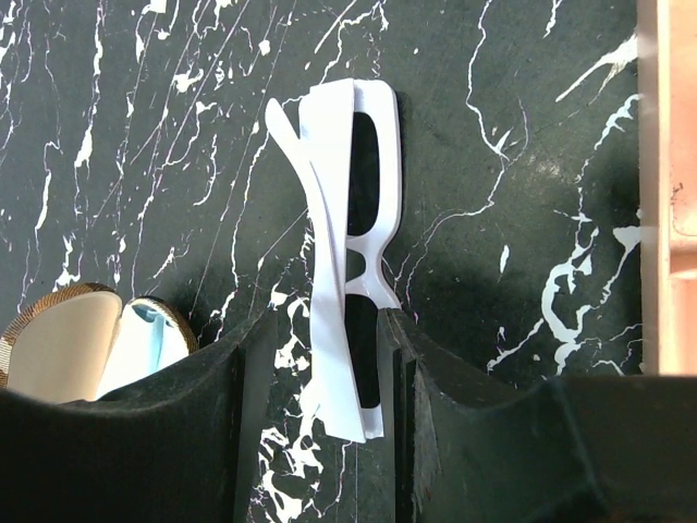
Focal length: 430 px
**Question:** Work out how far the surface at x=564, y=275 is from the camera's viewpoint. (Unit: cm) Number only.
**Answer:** 14.8

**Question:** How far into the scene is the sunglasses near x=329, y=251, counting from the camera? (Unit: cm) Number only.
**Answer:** 16.3

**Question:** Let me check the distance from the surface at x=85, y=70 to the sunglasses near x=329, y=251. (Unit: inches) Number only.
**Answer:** 8.7

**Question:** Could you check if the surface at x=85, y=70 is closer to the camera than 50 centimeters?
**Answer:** Yes

